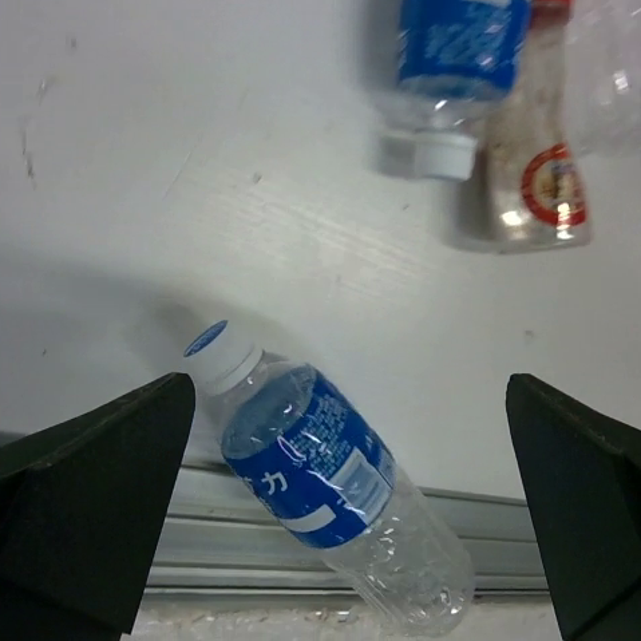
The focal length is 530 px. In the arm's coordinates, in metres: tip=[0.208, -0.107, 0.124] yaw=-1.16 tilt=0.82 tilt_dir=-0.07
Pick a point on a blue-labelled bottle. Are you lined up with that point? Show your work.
Blue-labelled bottle: at (459, 44)
Where the gripper would land, going straight down: (244, 319)
Error right in the image: about 0.091 m
Error up in the image: about 0.126 m
Image right, in the arm's axes = (cos(yaw), sin(yaw)) = (cos(-1.16), sin(-1.16)) = (0.399, -0.917)
Image up, in the arm's axes = (-sin(yaw), cos(yaw)) = (0.917, 0.399)
Move = error right * image right + error up * image up = 0.091 * (0.399, -0.917) + 0.126 * (0.917, 0.399) = (0.152, -0.033) m
New position = tip + move = (0.208, -0.107) + (0.152, -0.033) = (0.360, -0.140) m
Distance to move = sqrt(0.152^2 + (-0.033)^2) = 0.156 m
Lined up (within 0.02 m)? 0.156 >= 0.02, so no
